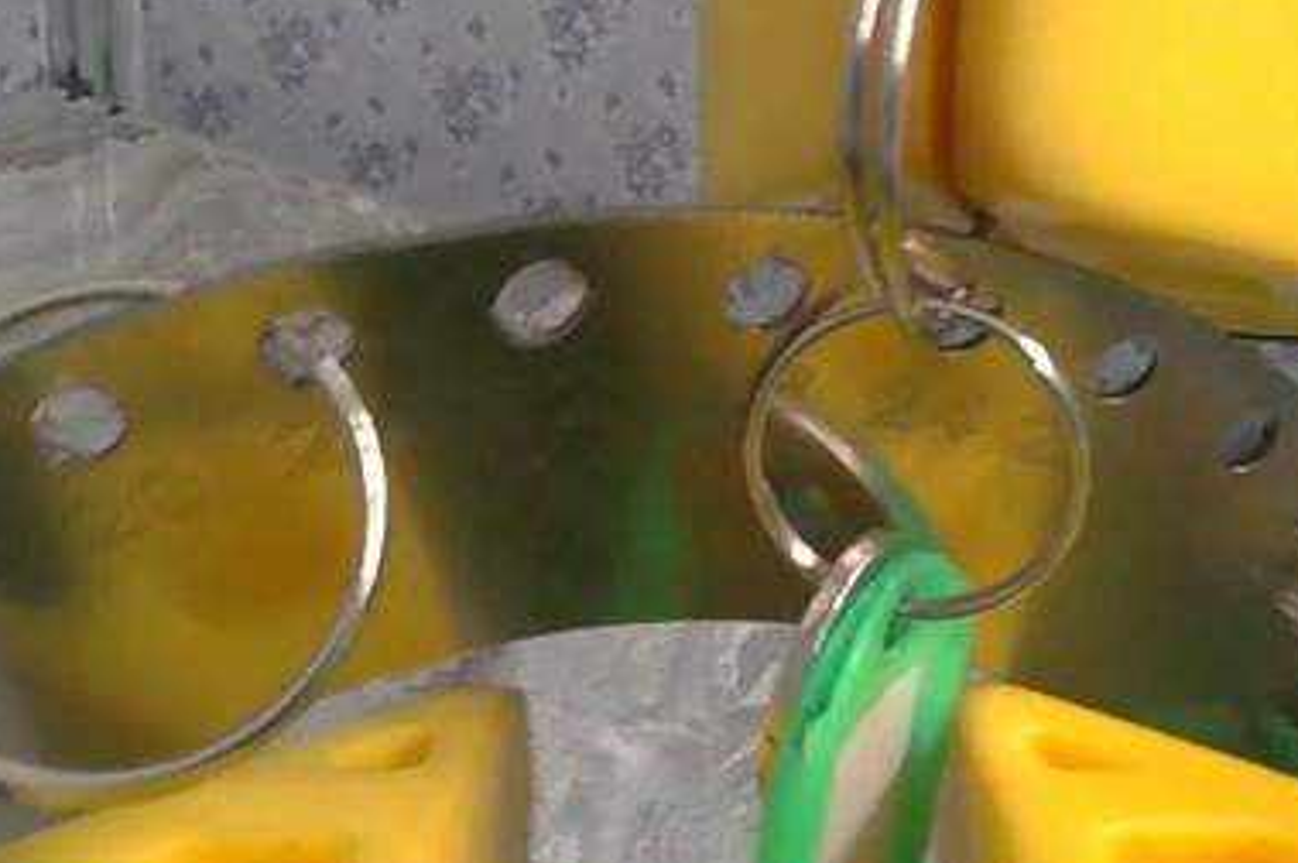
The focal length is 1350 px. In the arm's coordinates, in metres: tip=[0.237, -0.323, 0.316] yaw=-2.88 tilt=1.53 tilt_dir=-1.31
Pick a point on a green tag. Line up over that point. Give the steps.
Green tag: pixel (854, 785)
Where the gripper would land: (727, 764)
Gap right in the picture ~ 0.009 m
Gap up in the picture ~ -0.002 m
Picture right, in the arm's axes = (cos(yaw), sin(yaw)) = (cos(-2.88), sin(-2.88)) = (-0.966, -0.259)
Picture up, in the arm's axes = (-sin(yaw), cos(yaw)) = (0.259, -0.966)
Move = gap right * picture right + gap up * picture up = 0.009 * (-0.966, -0.259) + (-0.002) * (0.259, -0.966) = (-0.009, 0.000) m
New position = tip + move = (0.237, -0.323) + (-0.009, 0.000) = (0.228, -0.323) m
Distance to move = sqrt((-0.009)**2 + 0.000**2) = 0.009 m
Lined up already (within 0.02 m)? 0.009 < 0.02, so yes
